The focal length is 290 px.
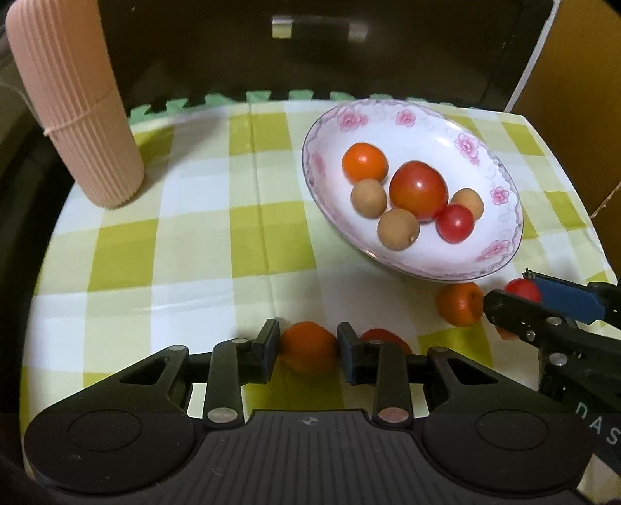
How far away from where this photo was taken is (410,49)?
239mm

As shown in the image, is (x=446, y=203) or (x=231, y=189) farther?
(x=231, y=189)

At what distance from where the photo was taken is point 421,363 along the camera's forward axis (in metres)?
0.09

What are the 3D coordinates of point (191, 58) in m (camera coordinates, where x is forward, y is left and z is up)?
(0.226, 0.122, 0.210)

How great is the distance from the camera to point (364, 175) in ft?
0.65

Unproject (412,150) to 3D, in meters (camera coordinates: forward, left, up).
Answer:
(0.243, -0.095, 0.104)

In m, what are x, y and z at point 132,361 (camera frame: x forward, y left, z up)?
(0.149, 0.110, -0.061)

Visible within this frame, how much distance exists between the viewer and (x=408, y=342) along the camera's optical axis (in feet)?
0.57

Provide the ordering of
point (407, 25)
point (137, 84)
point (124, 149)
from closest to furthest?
1. point (124, 149)
2. point (407, 25)
3. point (137, 84)

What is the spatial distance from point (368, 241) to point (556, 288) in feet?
0.40

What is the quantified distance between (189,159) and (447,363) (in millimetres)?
241

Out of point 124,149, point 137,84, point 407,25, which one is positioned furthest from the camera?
point 137,84

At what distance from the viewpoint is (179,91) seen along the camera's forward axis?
25.7 cm

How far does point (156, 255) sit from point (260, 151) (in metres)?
0.12

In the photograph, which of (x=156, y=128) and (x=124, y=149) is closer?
(x=124, y=149)

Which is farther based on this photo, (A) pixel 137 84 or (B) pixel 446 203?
(A) pixel 137 84

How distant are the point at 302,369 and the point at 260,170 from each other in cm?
16.1

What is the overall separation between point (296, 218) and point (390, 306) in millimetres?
90

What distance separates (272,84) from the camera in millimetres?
272

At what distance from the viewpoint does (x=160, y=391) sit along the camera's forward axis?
0.213 feet

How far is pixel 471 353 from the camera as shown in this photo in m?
0.17

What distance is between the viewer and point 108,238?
18.5cm

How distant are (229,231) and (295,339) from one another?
0.10 meters
